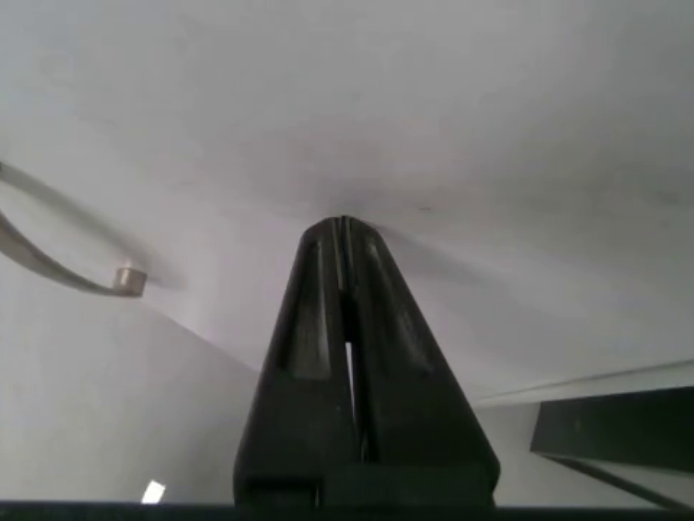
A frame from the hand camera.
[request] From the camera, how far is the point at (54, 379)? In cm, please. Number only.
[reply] 88.8
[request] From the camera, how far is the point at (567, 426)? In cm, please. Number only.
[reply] 72.8
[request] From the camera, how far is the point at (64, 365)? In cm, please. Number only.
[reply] 89.5
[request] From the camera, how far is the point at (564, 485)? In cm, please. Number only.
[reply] 84.2
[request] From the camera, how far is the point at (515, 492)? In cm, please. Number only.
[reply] 84.1
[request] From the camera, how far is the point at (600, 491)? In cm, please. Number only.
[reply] 84.0
